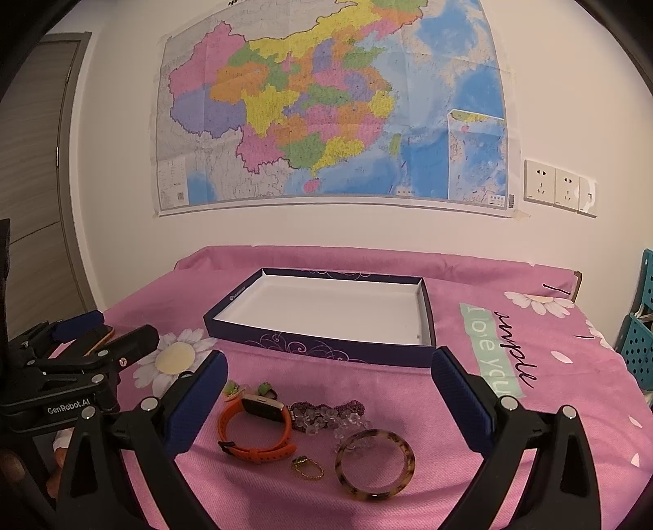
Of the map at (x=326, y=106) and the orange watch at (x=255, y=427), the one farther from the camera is the map.
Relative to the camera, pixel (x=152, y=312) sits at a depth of 37.9 cm.
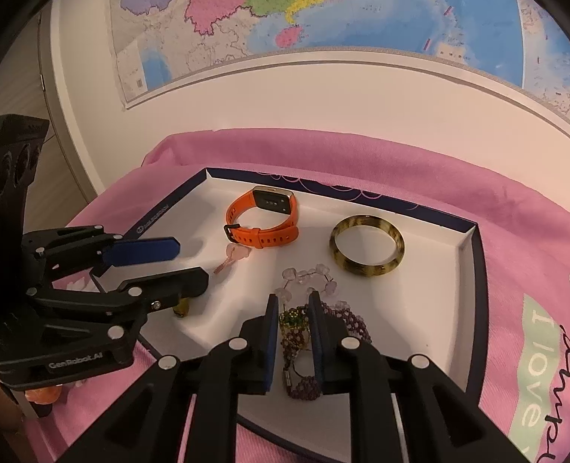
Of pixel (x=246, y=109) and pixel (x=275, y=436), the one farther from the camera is pixel (x=246, y=109).
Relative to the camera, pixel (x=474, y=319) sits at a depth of 10.0 cm.
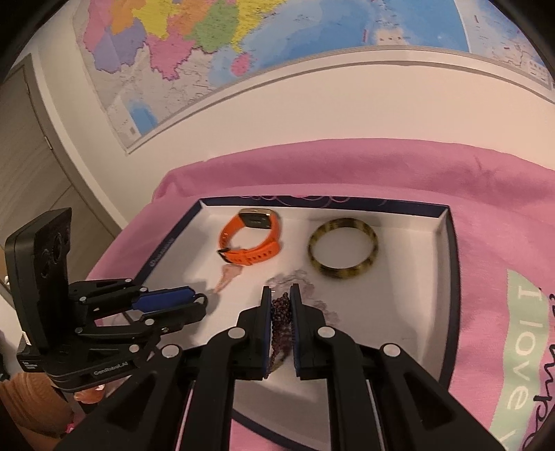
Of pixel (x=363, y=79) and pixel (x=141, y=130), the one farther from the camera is pixel (x=141, y=130).
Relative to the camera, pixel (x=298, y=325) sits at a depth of 8.4 cm.
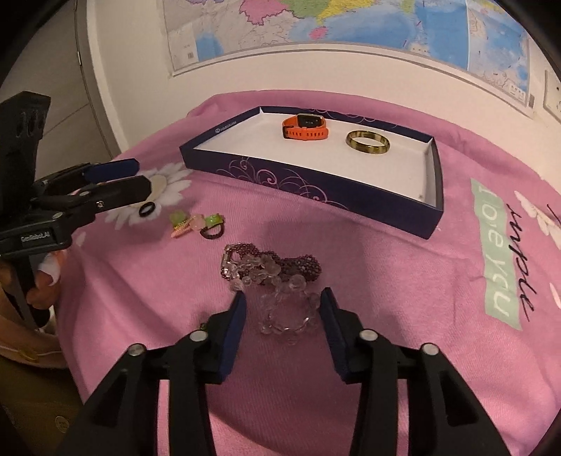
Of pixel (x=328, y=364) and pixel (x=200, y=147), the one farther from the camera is pixel (x=200, y=147).
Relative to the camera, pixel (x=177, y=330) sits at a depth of 11.9 cm.
